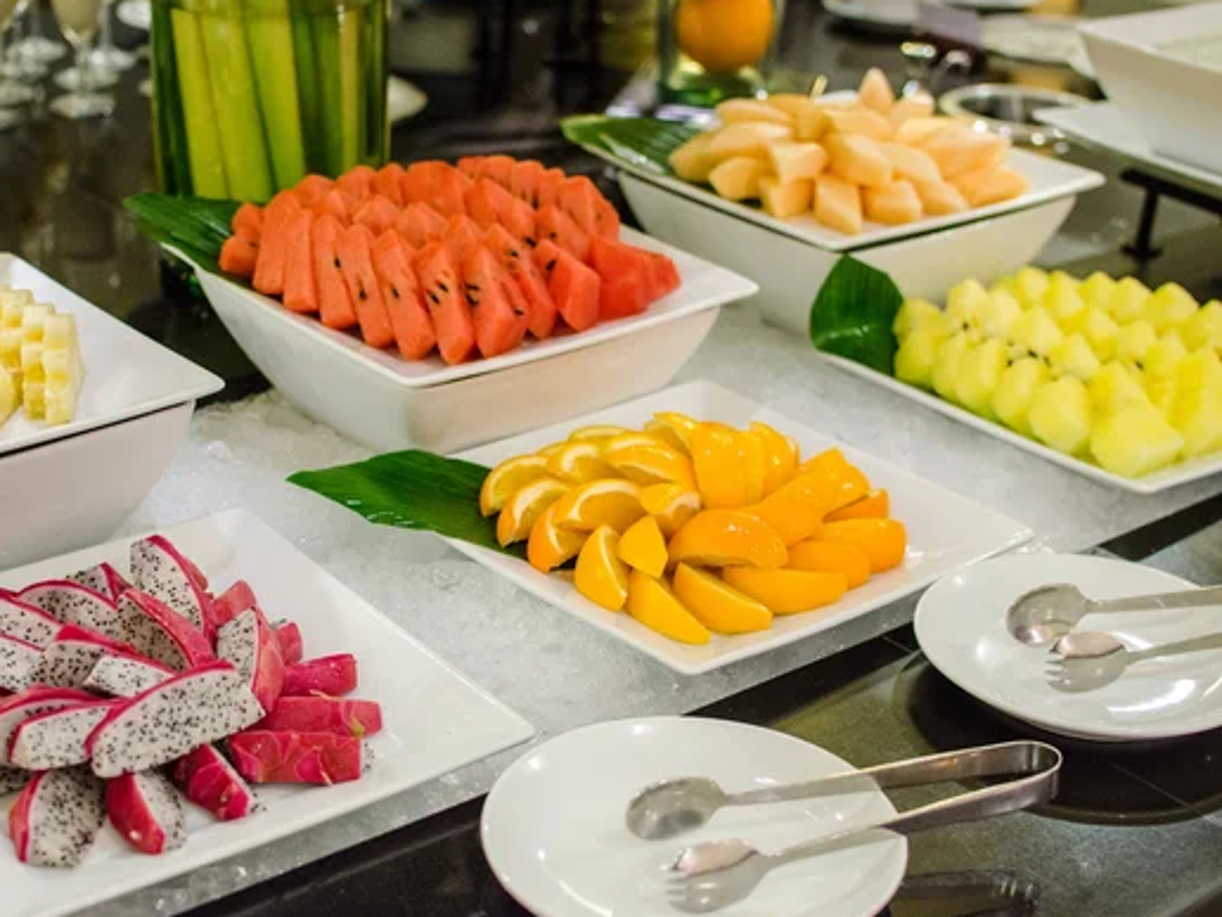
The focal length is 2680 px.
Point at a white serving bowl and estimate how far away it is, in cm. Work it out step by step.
Location: (472, 387)
Endpoints: (268, 377), (756, 287)
Span in the image = sqrt((756 - 268)^2 + (377 - 287)^2) = 496 px
Physical span: about 32.1 cm
Depth = focal length * physical span / span in the image = 2680 * 32.1 / 496 = 173.4 cm
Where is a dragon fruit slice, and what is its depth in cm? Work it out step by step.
Location: (174, 719)
Endpoints: (91, 754), (247, 685)
Span in the image = sqrt((247 - 91)^2 + (754 - 685)^2) = 171 px
Physical span: about 8.4 cm
Depth = focal length * physical span / span in the image = 2680 * 8.4 / 171 = 131.6 cm
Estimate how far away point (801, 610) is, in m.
1.52
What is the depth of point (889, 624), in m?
1.58
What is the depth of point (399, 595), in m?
1.59
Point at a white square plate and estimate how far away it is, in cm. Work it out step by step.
Location: (910, 505)
Endpoints: (451, 543), (1028, 539)
Span in the image = sqrt((1028 - 451)^2 + (543 - 539)^2) = 577 px
Physical span: about 34.7 cm
Depth = focal length * physical span / span in the image = 2680 * 34.7 / 577 = 161.2 cm
